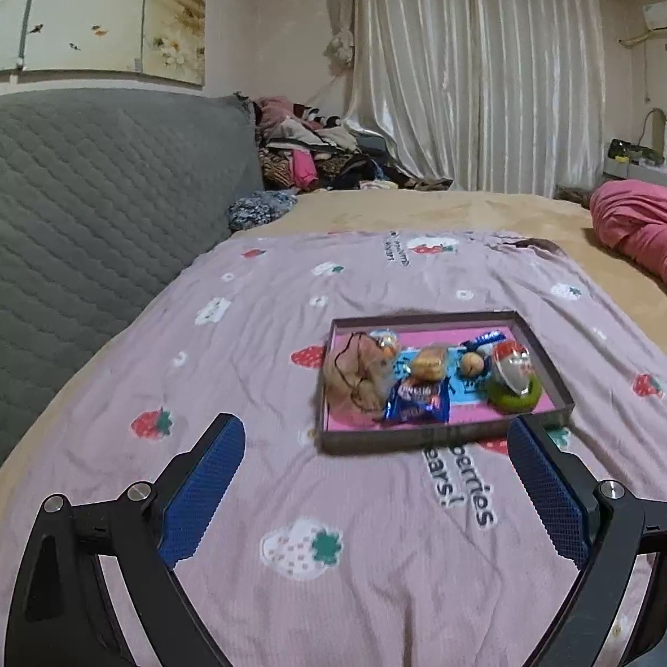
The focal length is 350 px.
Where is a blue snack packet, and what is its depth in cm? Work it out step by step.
Position in the image: (411, 400)
Edges: (387, 400), (449, 401)
Apparent size = sqrt((449 - 387)^2 + (401 - 400)^2) = 62 px
Actual size: about 7.4 cm
Distance from the camera = focal length * actual size / apparent size = 350 * 7.4 / 62 = 41.8 cm
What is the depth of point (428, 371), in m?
0.41
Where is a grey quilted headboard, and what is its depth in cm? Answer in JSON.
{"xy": [101, 209], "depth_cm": 56.1}
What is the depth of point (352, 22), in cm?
195.6
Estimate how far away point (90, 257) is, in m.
0.53
